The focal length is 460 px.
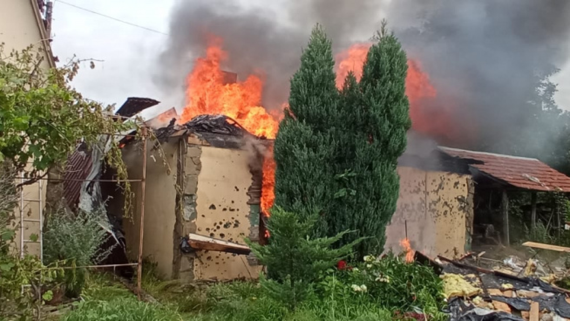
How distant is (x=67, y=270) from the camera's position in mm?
6609

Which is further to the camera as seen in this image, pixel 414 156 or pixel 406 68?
pixel 414 156

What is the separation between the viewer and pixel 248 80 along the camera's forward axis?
1211 cm

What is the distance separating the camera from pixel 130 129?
5594 mm

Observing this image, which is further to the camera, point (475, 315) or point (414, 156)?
point (414, 156)

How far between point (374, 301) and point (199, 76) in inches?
306

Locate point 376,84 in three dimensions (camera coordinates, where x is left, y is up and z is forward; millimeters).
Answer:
(-1525, 1259, 7680)

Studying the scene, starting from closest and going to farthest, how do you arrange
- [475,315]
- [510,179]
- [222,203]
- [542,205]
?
[475,315] < [222,203] < [510,179] < [542,205]

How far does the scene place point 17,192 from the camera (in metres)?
5.22

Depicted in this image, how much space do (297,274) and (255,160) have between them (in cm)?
366

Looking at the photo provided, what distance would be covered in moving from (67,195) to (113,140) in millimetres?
6089

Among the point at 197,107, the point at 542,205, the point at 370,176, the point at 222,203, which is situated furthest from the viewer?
the point at 542,205

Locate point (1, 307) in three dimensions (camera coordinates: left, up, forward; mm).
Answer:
(3074, -1591, 5016)

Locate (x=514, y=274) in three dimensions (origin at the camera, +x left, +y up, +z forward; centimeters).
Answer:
(-460, -228, 927)

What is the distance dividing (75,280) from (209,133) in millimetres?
3523

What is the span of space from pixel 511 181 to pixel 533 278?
24.1ft

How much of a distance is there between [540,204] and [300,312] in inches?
606

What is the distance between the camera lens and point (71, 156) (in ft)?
32.9

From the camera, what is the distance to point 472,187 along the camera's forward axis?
12.5 metres

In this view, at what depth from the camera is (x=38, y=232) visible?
8.31 meters

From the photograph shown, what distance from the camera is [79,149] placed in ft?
38.2

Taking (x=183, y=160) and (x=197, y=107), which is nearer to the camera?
(x=183, y=160)

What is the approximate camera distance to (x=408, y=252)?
10102 mm
